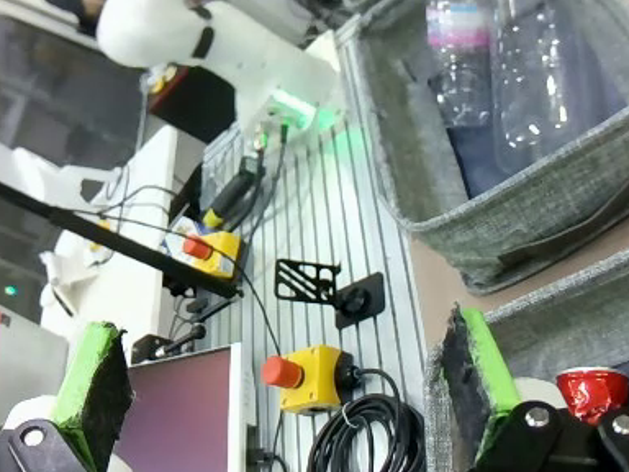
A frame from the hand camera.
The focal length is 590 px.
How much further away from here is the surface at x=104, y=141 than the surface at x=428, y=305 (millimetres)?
3240 mm
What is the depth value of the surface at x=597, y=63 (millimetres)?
462 mm
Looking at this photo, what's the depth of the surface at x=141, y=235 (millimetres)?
1137 mm
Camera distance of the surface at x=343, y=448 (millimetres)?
685 mm
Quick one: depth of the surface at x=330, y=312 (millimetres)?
824 mm
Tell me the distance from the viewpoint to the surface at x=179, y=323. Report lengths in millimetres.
1050 mm
